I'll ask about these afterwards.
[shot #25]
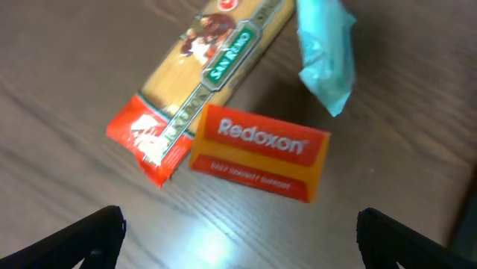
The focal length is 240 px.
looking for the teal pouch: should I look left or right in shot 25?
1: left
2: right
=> 2: right
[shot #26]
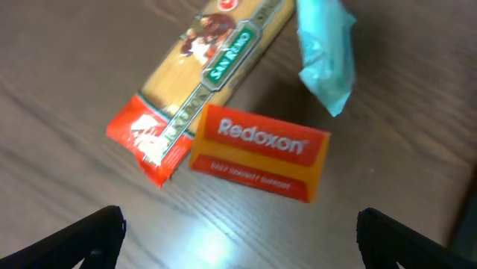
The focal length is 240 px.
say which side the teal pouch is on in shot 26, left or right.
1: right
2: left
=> 1: right
